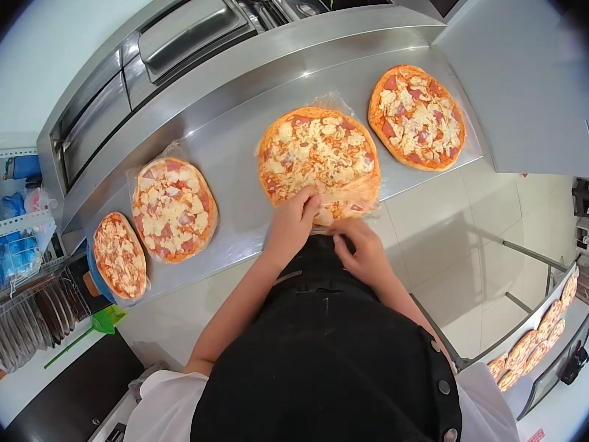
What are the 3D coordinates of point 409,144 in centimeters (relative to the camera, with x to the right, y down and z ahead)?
(24.3, -16.4, 41.4)

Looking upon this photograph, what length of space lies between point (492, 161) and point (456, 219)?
56.3cm

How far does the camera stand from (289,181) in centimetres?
44.1

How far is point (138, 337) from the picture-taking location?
1.63m

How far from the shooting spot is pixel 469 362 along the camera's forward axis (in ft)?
1.95

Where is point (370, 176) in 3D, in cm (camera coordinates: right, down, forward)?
(15.0, -8.8, 42.3)

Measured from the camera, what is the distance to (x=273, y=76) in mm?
391

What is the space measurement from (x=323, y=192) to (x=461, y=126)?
1.283ft

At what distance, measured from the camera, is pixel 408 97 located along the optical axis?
0.40m

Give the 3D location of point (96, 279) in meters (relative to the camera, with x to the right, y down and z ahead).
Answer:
(-1.115, 0.307, 0.870)

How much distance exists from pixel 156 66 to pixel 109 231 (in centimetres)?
47.6

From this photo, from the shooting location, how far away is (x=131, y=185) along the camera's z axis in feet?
1.57

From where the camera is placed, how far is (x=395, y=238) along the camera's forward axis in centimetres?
126.5

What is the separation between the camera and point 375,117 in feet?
1.35

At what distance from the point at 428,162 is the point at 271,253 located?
0.37 m

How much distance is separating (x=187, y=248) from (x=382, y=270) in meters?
0.41

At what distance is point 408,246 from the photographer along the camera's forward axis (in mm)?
1268

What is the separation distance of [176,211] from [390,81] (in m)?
0.56
